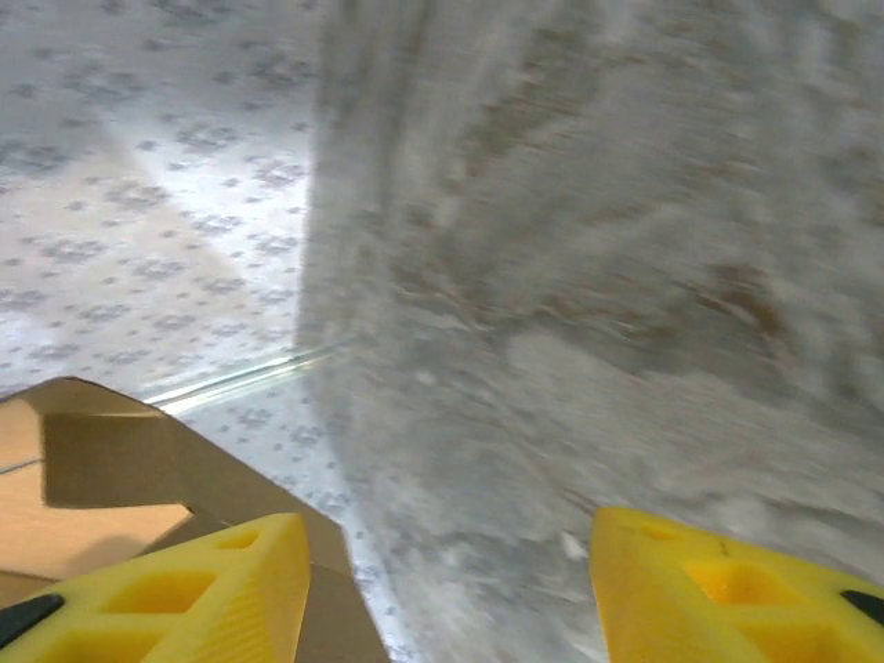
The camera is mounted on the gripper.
Give the straight-line distance between the cardboard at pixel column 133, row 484 and the tool tip.
a) 215 millimetres
b) 134 millimetres
b
